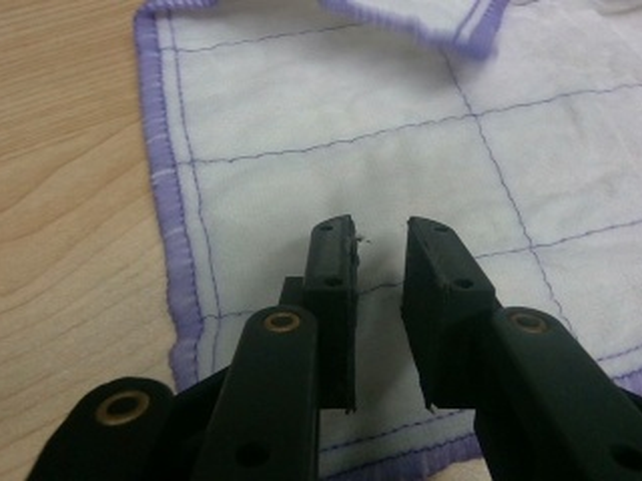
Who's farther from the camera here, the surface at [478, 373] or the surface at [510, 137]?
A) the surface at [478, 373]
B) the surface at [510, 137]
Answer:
B
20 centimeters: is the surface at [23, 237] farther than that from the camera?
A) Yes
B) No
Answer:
B
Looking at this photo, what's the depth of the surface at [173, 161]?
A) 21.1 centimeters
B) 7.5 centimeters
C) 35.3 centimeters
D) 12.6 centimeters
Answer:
D
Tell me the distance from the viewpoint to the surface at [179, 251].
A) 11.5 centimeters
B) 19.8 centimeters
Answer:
A
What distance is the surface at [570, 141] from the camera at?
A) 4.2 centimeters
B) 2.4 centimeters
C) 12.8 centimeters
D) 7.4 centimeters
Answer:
C
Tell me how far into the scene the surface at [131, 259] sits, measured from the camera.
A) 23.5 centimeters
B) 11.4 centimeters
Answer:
B
